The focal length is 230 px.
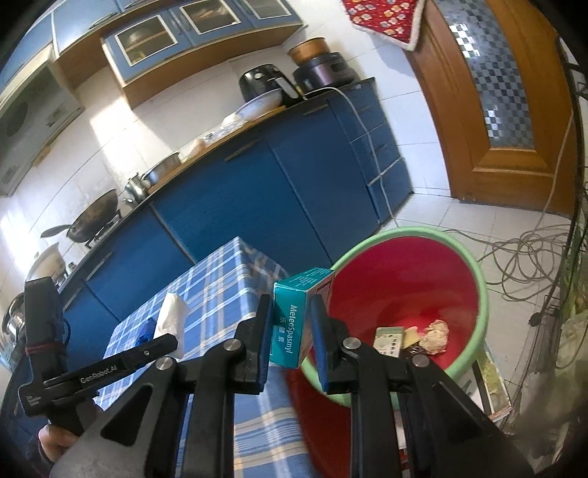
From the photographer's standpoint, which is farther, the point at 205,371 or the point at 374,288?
the point at 374,288

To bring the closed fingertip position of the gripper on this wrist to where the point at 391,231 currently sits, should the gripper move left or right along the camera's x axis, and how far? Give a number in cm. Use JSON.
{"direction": "right", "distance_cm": 14.9}

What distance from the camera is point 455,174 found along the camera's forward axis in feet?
3.02

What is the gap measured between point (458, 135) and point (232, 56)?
1.35 metres

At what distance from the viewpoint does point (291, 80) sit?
1.09 meters

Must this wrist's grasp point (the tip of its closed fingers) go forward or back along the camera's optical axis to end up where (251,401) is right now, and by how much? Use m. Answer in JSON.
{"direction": "forward", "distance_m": 0.058}

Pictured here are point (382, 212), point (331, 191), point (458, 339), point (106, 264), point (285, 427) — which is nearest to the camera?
point (285, 427)

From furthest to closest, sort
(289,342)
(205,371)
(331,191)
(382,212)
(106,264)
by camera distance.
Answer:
(382,212), (331,191), (106,264), (289,342), (205,371)

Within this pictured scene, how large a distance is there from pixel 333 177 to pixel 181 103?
94.6 cm

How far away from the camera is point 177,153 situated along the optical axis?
0.87 metres

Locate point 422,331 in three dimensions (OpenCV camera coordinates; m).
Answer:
(0.270, 0.183, 0.384)

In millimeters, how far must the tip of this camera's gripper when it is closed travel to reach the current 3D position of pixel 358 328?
314

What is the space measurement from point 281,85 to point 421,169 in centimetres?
92.8

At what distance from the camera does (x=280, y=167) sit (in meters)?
0.83

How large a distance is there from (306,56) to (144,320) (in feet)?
4.33

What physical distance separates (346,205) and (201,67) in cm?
115.3

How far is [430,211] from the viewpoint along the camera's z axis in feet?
3.62

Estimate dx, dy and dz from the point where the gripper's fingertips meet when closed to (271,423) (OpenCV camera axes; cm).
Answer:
(-2.0, 12.8, 2.9)

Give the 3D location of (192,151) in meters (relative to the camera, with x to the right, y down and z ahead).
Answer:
(-0.362, -0.338, 0.724)

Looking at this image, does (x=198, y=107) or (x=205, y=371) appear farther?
(x=198, y=107)

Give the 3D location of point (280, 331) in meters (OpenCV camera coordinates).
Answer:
(-0.006, 0.048, 0.115)

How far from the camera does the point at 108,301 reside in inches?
23.22

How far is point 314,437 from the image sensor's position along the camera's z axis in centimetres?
19.2

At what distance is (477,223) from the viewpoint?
836mm

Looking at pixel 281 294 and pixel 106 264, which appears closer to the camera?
pixel 281 294

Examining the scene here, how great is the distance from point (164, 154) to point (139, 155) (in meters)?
0.15

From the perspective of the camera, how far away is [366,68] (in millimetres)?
929
